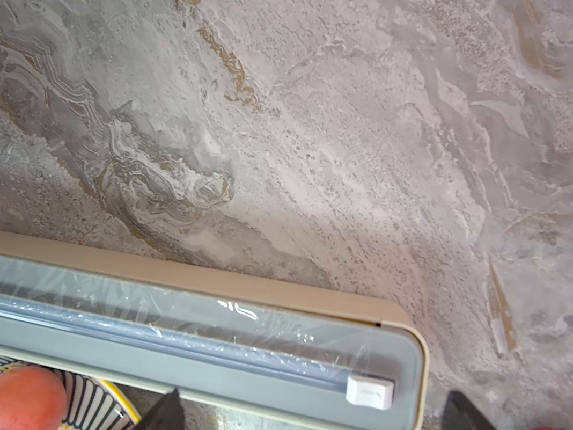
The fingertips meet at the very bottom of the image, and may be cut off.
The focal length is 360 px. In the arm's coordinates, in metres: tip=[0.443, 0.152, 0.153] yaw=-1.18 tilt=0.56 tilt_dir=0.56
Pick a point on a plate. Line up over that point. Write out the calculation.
Plate: pixel (101, 412)
Where the gripper would land: (326, 338)
Error right in the picture ≈ -0.154 m
Error up in the picture ≈ -0.063 m
Picture right, in the arm's axes = (cos(yaw), sin(yaw)) = (cos(-1.18), sin(-1.18)) = (0.381, -0.925)
Picture up, in the arm's axes = (-sin(yaw), cos(yaw)) = (0.925, 0.381)
Move = error right · picture right + error up · picture up = -0.154 · (0.381, -0.925) + (-0.063) · (0.925, 0.381) = (-0.117, 0.118) m
New position = tip + move = (0.443, 0.152) + (-0.117, 0.118) = (0.326, 0.270) m
Length of the move = √((-0.117)² + 0.118²) = 0.166 m
Already lined up (within 0.02 m)? 0.166 ≥ 0.02, so no
